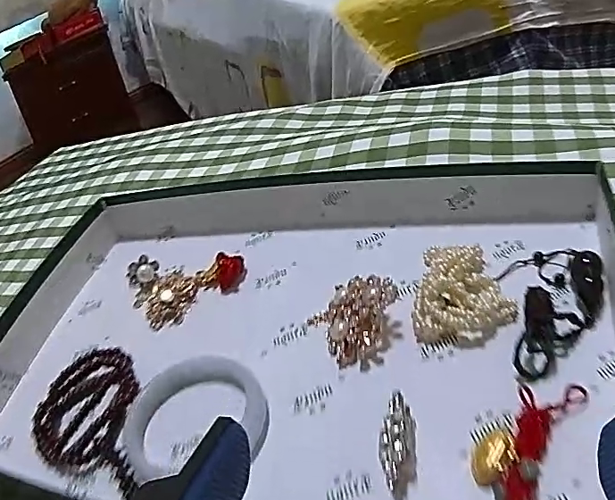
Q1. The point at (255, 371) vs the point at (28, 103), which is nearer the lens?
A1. The point at (255, 371), it seems.

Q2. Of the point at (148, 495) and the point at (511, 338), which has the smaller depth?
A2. Going with the point at (148, 495).

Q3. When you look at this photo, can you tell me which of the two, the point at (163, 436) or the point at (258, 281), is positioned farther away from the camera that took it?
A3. The point at (258, 281) lies farther out.

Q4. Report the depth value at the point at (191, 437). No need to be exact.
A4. Depth: 23 centimetres.

